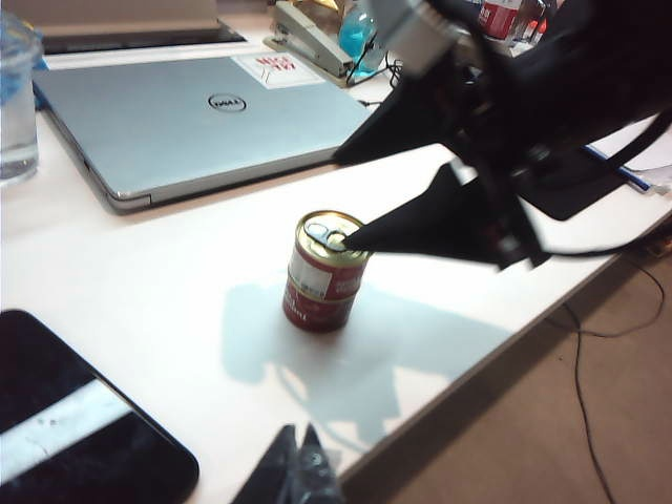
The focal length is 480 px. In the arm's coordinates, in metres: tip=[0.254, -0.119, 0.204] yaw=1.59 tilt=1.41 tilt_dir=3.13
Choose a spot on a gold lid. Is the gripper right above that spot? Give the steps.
Gold lid: pixel (322, 230)
Going straight down, the gripper lands: below the picture
Error right in the picture ≈ 0.008 m
Error up in the picture ≈ 0.210 m
Picture right, in the arm's axes = (cos(yaw), sin(yaw)) = (cos(1.59), sin(1.59)) = (-0.019, 1.000)
Picture up, in the arm's axes = (-sin(yaw), cos(yaw)) = (-1.000, -0.019)
Move = error right × picture right + error up × picture up = 0.008 × (-0.019, 1.000) + 0.210 × (-1.000, -0.019) = (-0.210, 0.004) m
Goal = tip + move = (0.254, -0.119) + (-0.210, 0.004) = (0.044, -0.115) m
Length of the move = √((-0.210)² + 0.004²) = 0.210 m
Lined up (within 0.02 m)? 0.210 ≥ 0.02, so no
